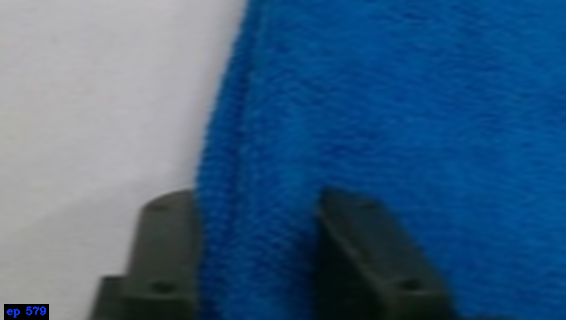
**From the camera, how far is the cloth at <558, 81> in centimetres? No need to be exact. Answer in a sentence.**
From where the picture was taken, the cloth at <558, 81> is about 13 cm away.

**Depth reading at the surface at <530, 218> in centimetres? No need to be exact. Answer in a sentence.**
The surface at <530, 218> appears at a camera distance of 11 cm.

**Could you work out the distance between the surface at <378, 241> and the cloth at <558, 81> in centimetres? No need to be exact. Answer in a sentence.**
Measured point to point, the surface at <378, 241> and the cloth at <558, 81> are 7 cm apart.

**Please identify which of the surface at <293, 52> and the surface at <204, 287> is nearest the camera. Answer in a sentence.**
Weighing the surface at <293, 52> against the surface at <204, 287> for camera distance, the nearer is the surface at <204, 287>.

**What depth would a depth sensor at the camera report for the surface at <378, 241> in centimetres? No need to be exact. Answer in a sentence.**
In camera coordinates, the surface at <378, 241> has a depth of 8 cm.

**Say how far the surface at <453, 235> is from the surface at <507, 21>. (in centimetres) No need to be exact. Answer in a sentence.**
distance from the surface at <453, 235> to the surface at <507, 21> is roughly 5 cm

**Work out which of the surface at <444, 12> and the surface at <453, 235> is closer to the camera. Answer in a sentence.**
In this photo, of the surface at <444, 12> and the surface at <453, 235>, the one closer to the camera is the surface at <453, 235>.

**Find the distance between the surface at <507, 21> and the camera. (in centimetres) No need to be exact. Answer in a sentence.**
The surface at <507, 21> lies at roughly 14 cm from the camera.

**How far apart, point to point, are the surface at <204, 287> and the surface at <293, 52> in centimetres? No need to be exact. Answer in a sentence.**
The actual distance between the surface at <204, 287> and the surface at <293, 52> is close to 5 cm.

